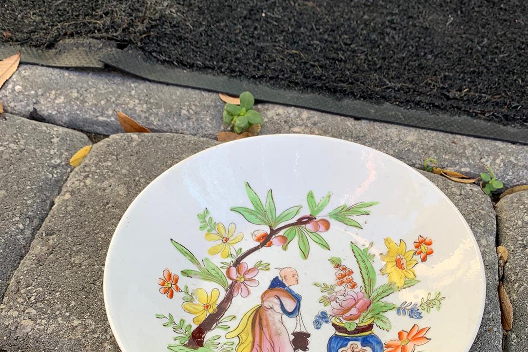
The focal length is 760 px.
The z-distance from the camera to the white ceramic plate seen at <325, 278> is 30 cm.
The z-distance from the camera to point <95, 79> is 37 cm.
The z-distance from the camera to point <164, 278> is 28 cm.
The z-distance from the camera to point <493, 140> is 36 cm.
